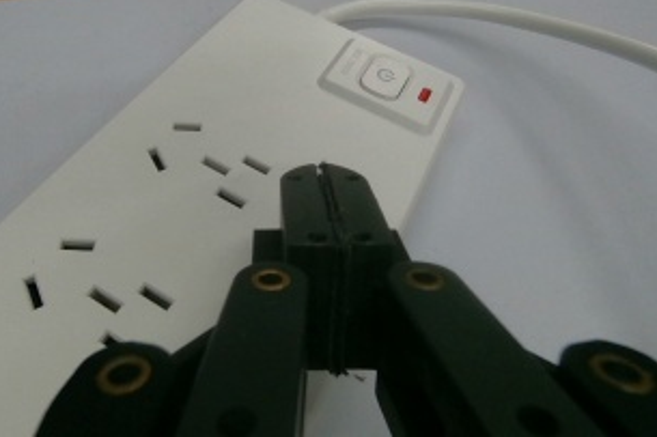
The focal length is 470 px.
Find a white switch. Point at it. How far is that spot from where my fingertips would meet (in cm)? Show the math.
Where the fingertips would meet: at (311, 210), depth: about 11.4 cm
White switch: at (386, 76), depth: about 15.1 cm
Ahead = object depth - fingertip depth = 15.1 - 11.4 = 3.7 cm
Right of the fingertips: about 2.7 cm
Down from the fingertips: about -4.1 cm
Straight-line distance = sqrt(ahead^2 + right^2 + down^2) = sqrt(3.7^2 + 2.7^2 + (-4.1)^2) = 6.1 cm
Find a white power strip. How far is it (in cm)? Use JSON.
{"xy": [108, 263], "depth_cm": 10.9}
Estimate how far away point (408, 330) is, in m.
0.07
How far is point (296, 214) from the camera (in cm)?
8.6
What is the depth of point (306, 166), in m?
0.12
